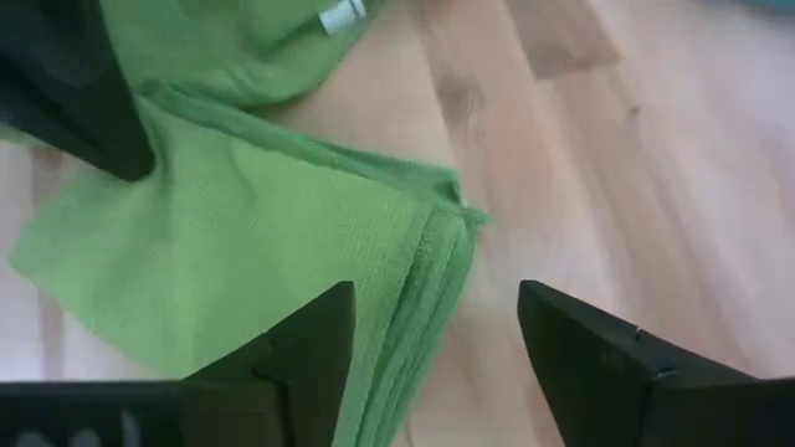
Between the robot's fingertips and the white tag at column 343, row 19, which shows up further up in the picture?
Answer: In the picture, the white tag at column 343, row 19 appears further up.
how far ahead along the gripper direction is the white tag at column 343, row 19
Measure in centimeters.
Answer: It's 11.2 centimeters.
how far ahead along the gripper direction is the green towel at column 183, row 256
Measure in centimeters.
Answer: It's 4.2 centimeters.
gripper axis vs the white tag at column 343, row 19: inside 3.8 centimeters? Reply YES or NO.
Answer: NO
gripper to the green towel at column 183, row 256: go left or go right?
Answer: For the green towel at column 183, row 256, it's left.
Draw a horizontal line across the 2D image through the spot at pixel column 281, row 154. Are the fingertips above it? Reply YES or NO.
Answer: NO.
